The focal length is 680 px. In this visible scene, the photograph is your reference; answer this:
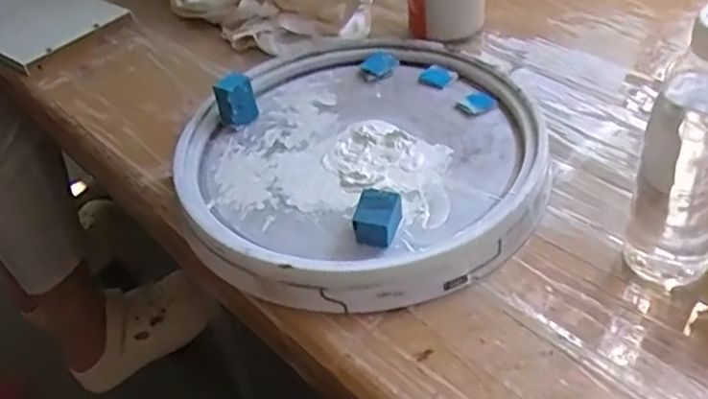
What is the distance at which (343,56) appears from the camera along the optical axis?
653 mm

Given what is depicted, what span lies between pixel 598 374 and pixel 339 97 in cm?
32.7

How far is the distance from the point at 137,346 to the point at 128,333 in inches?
1.26

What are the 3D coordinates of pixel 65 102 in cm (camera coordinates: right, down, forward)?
(-30.1, -10.2, 71.2)

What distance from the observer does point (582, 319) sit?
17.33 inches

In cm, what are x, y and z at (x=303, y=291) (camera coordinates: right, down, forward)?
(-3.4, 6.2, 45.8)

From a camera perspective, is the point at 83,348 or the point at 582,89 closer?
the point at 582,89

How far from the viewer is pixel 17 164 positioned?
0.89 metres

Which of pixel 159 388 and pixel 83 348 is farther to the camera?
pixel 83 348

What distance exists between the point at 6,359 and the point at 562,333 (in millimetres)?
1155

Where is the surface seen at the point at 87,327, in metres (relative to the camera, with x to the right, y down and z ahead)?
(-0.489, 0.235, 1.251)

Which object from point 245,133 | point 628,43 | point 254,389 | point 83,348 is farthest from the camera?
point 83,348

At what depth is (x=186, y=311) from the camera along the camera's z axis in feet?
3.58

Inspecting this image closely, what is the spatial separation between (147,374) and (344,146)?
2.387 ft

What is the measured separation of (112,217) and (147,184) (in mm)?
694

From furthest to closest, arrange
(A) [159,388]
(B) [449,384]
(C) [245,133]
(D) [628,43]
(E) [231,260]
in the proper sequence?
1. (A) [159,388]
2. (D) [628,43]
3. (C) [245,133]
4. (E) [231,260]
5. (B) [449,384]

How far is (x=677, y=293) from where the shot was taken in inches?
17.63

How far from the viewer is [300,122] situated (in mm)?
594

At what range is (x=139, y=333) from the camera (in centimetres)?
107.0

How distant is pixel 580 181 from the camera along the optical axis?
534mm

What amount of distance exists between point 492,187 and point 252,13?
0.37m

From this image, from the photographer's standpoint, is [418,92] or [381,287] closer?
[381,287]

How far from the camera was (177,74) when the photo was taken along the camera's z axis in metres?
0.73
